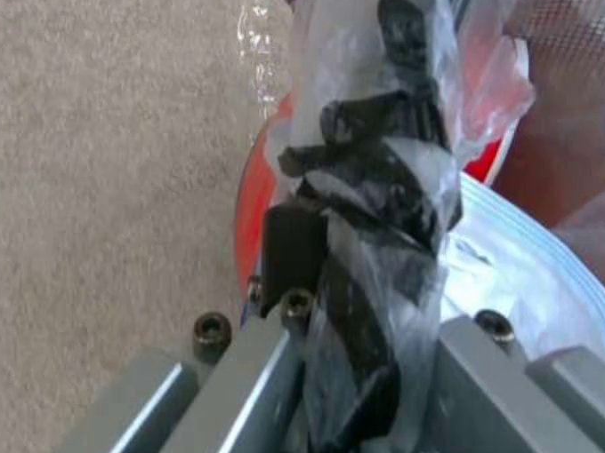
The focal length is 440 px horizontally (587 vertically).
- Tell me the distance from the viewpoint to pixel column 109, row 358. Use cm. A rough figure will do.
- 34 centimetres
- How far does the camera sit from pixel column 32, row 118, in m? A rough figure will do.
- 0.33 metres
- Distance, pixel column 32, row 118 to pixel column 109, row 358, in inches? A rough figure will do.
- 6 inches
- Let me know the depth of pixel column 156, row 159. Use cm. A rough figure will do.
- 36 centimetres
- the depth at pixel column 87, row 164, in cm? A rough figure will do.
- 34 centimetres
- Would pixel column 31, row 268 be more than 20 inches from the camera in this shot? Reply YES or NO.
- NO
